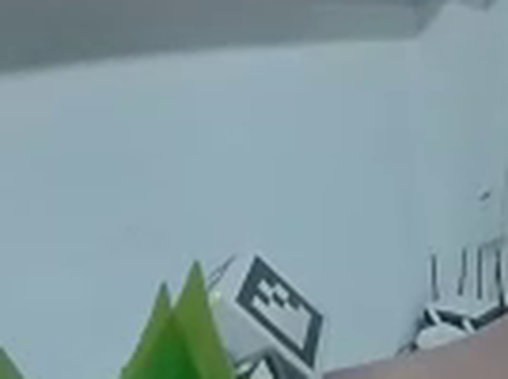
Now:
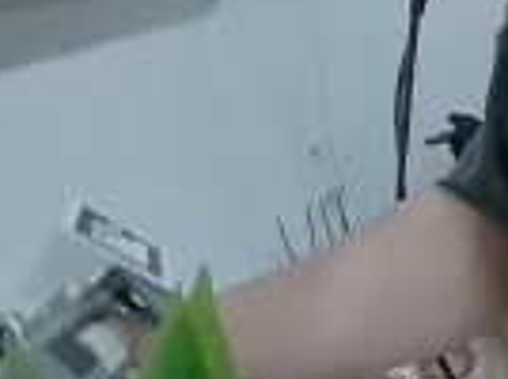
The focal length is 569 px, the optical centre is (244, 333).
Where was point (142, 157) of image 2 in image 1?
[320, 162]
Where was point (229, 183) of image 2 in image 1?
[394, 208]
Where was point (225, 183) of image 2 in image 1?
[391, 207]
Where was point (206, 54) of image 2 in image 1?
[404, 76]
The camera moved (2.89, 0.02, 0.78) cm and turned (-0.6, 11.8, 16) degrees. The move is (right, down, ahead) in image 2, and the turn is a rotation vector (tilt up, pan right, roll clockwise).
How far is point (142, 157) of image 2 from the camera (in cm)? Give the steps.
In image 1: (320, 162)
Lens distortion: too large to triangulate
Depth by eye ≈ 123.5 cm
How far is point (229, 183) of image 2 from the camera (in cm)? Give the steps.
In image 1: (394, 208)
Lens distortion: small
With the camera's turn undone = (394, 208) rotated by (0.6, -11.8, -16) degrees = (236, 185)
Disparity in x = 236 - 229 = 7 px, too small to triangulate
Depth by eye ≈ 169.3 cm
